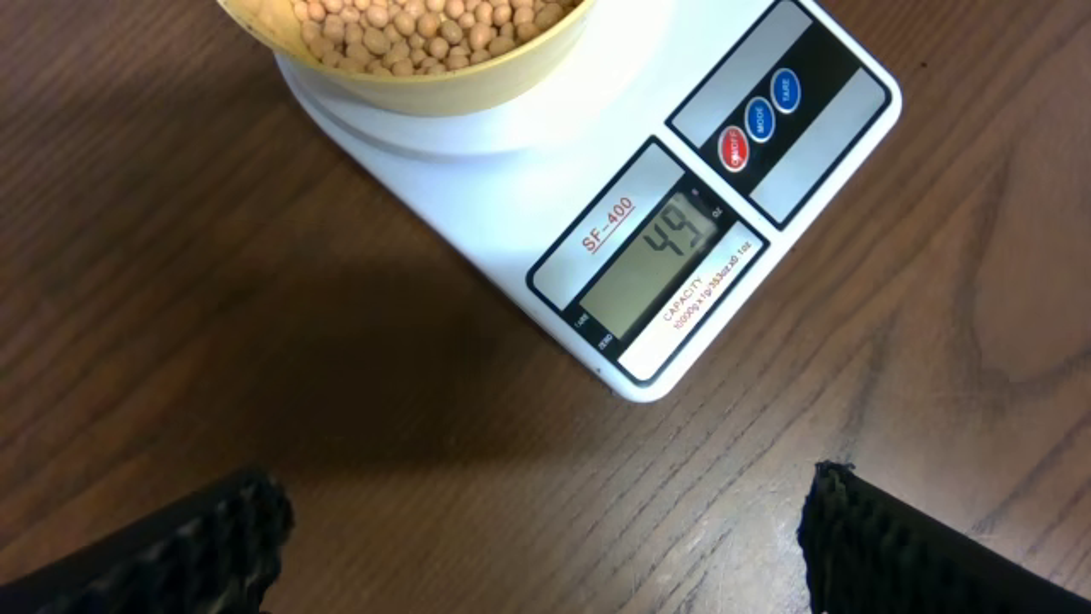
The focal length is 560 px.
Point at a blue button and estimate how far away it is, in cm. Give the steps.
Pixel: (786, 92)
Edge pixels: (785, 69), (785, 113)
Apparent size = 113 − 69 = 44 px
True size ≈ 1.6 cm
Depth = focal length × true size ÷ apparent size = 560 × 1.6 ÷ 44 = 20.4 cm
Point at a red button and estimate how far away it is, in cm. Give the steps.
Pixel: (733, 139)
Edge pixels: (734, 127), (734, 171)
Apparent size = 171 − 127 = 44 px
True size ≈ 1.5 cm
Depth = focal length × true size ÷ apparent size = 560 × 1.5 ÷ 44 = 19.1 cm
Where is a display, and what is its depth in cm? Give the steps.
Pixel: (679, 231)
Edge pixels: (598, 319), (700, 211)
Apparent size = √((700 − 598)² + (319 − 211)²) = 149 px
True size ≈ 5.0 cm
Depth = focal length × true size ÷ apparent size = 560 × 5.0 ÷ 149 = 18.8 cm
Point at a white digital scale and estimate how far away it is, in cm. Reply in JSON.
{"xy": [626, 190], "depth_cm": 18.3}
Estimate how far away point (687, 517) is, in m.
0.182
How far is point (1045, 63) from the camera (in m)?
0.207
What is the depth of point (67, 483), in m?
0.184
